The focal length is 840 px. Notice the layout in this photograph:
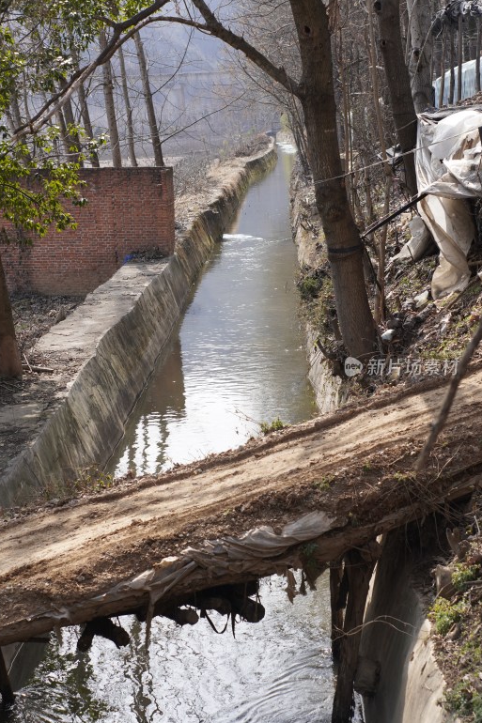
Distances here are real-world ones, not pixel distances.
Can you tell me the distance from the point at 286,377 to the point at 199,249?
411 inches

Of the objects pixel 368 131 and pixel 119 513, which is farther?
pixel 368 131

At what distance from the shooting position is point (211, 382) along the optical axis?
14.0 m

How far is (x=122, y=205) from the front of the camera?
1965cm

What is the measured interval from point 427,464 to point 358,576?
0.89m

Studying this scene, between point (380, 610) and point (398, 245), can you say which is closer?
point (380, 610)

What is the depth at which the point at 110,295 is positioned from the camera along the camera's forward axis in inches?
632

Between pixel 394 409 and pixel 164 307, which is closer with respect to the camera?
pixel 394 409

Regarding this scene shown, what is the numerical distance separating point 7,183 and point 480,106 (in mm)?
6298

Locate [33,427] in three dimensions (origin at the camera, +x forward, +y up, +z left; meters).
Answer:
(9.34, -0.74, 2.32)

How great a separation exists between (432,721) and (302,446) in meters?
2.48

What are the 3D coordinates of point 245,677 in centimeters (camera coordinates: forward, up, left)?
(670, -254, -4)

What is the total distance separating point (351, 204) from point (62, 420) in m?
4.97

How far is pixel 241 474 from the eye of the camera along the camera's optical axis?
6.18 metres

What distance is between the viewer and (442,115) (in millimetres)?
11430

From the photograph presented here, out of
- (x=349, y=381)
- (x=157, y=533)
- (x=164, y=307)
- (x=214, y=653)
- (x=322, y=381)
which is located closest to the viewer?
(x=157, y=533)

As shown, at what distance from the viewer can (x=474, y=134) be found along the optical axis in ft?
32.2

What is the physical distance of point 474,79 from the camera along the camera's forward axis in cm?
2106

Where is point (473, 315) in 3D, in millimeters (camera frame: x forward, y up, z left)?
(8633, 470, -2395)

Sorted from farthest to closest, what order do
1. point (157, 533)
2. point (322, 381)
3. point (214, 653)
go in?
point (322, 381), point (214, 653), point (157, 533)

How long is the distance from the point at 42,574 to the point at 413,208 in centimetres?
711

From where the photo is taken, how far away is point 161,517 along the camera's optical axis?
5.80 meters

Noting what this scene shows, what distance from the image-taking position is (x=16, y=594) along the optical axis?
5310mm
